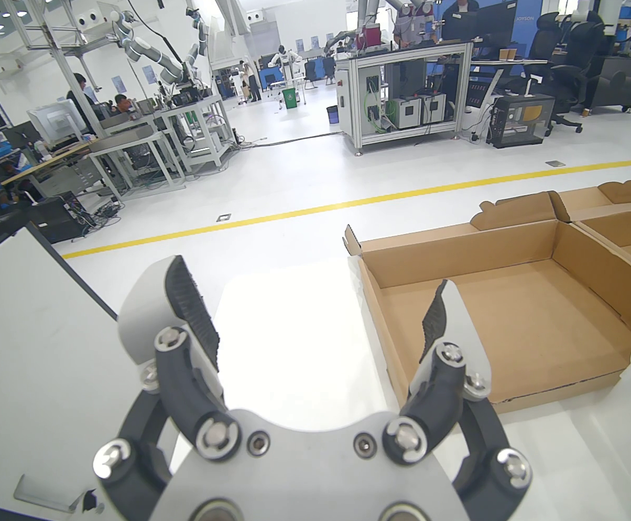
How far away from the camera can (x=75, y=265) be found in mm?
2131

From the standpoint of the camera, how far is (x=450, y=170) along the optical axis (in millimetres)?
2308

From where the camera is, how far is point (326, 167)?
2.830m

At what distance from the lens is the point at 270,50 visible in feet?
18.609

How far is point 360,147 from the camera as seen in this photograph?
2.948 metres

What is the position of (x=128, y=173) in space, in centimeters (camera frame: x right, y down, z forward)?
(-274.8, -128.3, 356.5)

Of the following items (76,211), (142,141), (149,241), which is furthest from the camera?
(142,141)

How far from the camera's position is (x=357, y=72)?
249.8 cm

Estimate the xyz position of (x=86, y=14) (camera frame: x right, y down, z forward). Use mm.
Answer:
(-2979, -3213, 2865)

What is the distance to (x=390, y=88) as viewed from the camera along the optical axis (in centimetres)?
293.8

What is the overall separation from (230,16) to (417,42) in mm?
3903

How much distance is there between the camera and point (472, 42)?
2.348 m

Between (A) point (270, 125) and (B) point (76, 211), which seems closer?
(B) point (76, 211)

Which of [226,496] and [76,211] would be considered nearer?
[226,496]

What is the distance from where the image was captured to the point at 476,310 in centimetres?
34.3

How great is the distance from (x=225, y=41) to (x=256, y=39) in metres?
1.038

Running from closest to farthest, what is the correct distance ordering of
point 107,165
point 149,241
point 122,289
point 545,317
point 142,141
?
point 545,317, point 122,289, point 149,241, point 142,141, point 107,165

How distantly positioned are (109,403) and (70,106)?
14.037 feet

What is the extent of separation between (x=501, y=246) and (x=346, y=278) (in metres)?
0.245

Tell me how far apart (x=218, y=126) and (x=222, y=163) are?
0.599m

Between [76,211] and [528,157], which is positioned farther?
[76,211]

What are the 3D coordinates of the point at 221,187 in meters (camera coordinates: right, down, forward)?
(-1.109, -0.865, 2.946)

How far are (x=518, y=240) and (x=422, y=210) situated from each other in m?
1.610
